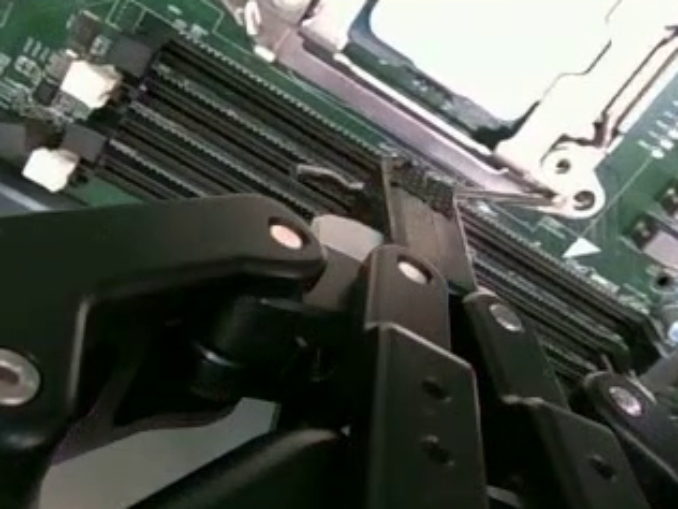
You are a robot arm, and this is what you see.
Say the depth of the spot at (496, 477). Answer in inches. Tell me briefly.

The depth of the spot at (496, 477) is 3.9 in.

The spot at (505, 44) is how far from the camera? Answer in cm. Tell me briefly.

Along the camera's viewing axis, the spot at (505, 44) is 17.1 cm out.

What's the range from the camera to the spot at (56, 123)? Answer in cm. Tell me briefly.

Relative to the camera, the spot at (56, 123) sits at a depth of 18.4 cm.

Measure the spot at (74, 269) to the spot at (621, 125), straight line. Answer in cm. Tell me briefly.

A string stretched from the spot at (74, 269) to the spot at (621, 125) would measure 13.3 cm.

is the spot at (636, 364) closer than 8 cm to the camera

No.

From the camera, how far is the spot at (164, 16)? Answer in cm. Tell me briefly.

The spot at (164, 16) sits 17.5 cm from the camera.

